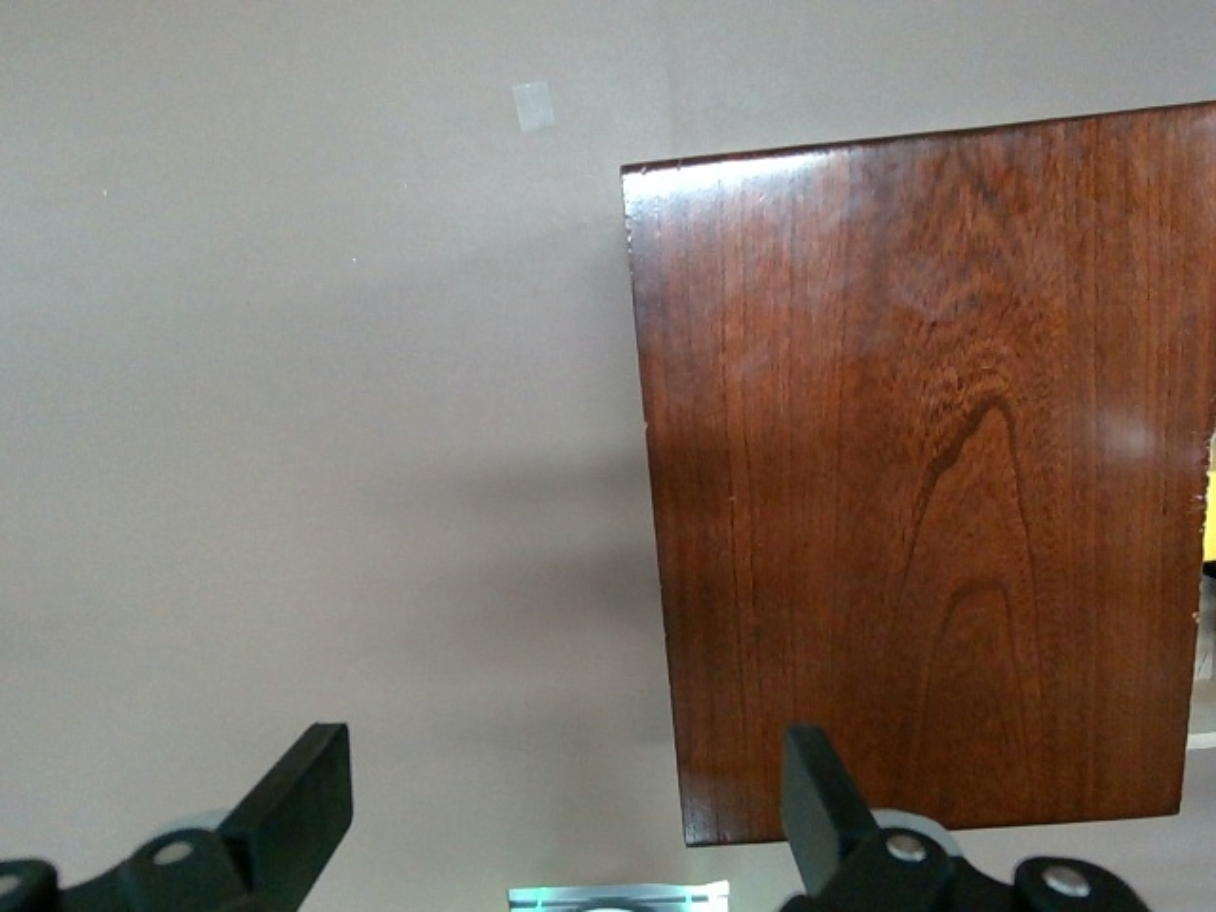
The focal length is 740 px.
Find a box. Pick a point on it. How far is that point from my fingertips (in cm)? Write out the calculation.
Where the fingertips would meet: at (567, 742), depth ≈ 16.4 cm
Box: at (931, 475), depth ≈ 33.5 cm
Ahead = object depth - fingertip depth = 33.5 - 16.4 = 17.1 cm
Right of the fingertips ≈ 15.6 cm
Down from the fingertips ≈ -5.7 cm
Total distance = √(ahead² + right² + down²) = √(17.1² + 15.6² + (-5.7)²) = 23.8 cm
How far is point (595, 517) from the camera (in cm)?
56.5
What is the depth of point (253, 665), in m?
0.605
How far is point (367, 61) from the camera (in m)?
0.491
